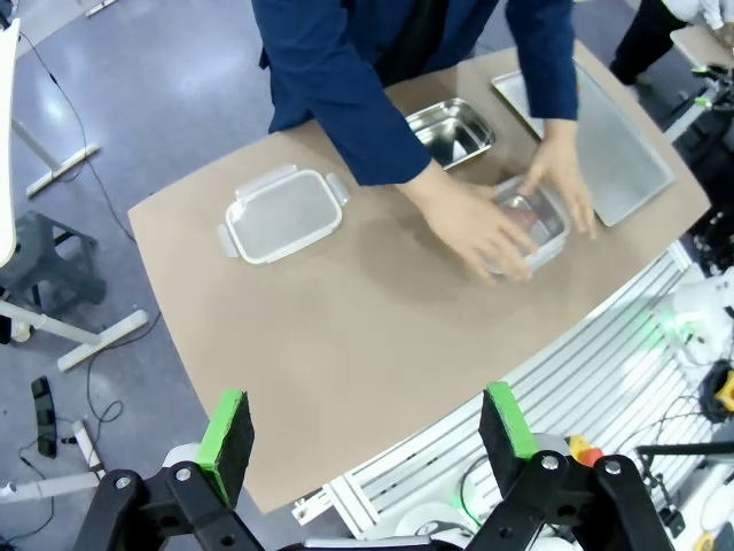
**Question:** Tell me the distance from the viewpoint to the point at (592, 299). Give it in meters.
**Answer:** 0.691 meters

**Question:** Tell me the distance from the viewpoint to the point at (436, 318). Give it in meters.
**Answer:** 0.667 meters

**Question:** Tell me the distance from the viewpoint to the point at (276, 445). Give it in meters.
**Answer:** 0.596 meters

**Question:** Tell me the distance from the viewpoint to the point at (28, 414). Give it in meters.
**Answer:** 1.354 meters

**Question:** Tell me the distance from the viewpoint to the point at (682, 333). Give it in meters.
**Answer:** 0.790 meters

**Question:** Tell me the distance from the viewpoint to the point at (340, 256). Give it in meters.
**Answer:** 0.691 meters

